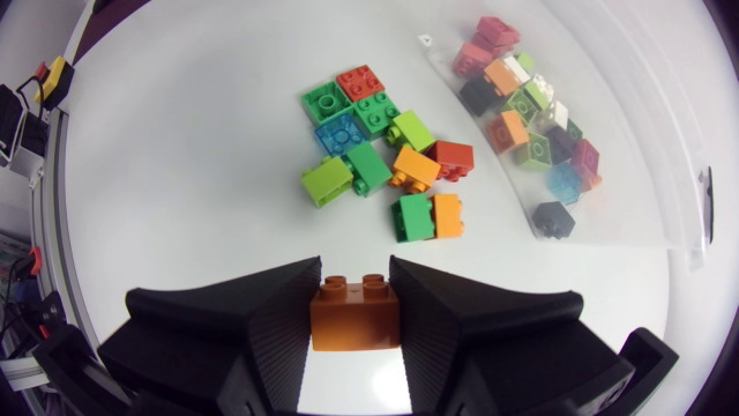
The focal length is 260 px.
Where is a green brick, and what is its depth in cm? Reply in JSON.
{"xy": [327, 179], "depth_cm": 17.6}
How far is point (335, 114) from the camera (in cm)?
19.6
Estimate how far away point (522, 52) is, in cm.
13.1
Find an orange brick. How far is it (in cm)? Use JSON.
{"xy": [417, 169], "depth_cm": 18.3}
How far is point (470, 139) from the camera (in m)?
0.227
